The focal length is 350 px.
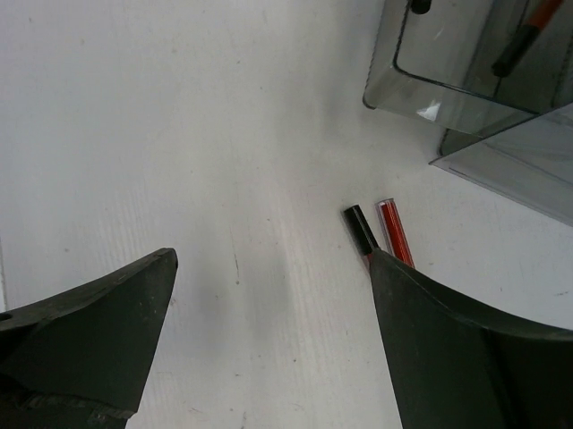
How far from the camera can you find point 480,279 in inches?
11.60

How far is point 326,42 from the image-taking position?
0.291 m

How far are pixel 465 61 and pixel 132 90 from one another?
0.285 m

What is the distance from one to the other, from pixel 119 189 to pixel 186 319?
0.350ft

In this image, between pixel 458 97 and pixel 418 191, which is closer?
pixel 458 97

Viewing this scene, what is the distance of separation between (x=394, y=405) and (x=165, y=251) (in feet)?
0.752

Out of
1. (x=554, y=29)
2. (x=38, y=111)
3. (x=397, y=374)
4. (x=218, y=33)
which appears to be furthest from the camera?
(x=218, y=33)

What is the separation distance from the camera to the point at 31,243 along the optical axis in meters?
0.241

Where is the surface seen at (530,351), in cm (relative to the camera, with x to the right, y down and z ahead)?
(3.7, 2.0, 5.3)

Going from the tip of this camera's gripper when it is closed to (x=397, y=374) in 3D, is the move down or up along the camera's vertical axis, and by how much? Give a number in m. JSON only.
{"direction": "down", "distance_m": 0.034}

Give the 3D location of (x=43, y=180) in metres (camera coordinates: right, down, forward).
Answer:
(-0.173, -0.028, 0.246)

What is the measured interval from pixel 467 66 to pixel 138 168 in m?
0.295

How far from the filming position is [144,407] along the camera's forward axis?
0.795 feet

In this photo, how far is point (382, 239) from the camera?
0.284m

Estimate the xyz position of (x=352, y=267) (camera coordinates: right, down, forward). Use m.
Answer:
(0.052, 0.038, 0.277)

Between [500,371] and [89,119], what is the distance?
0.285 meters

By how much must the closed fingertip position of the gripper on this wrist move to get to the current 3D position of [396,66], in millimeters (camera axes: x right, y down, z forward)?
(65, -99, 38)

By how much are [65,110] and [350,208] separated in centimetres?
22.3

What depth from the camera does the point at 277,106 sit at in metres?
0.279

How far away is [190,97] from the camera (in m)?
0.268

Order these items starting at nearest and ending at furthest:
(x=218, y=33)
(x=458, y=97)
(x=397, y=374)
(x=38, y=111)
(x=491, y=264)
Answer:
(x=397, y=374), (x=458, y=97), (x=38, y=111), (x=218, y=33), (x=491, y=264)

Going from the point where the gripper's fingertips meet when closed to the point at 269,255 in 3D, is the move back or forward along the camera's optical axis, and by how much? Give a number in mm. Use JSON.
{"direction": "forward", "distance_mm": 118}

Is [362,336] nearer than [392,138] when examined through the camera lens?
Yes

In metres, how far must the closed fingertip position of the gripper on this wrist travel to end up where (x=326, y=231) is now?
0.133

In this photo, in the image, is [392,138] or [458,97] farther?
[392,138]

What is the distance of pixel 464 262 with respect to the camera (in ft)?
0.963

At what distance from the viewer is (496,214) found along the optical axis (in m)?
0.303
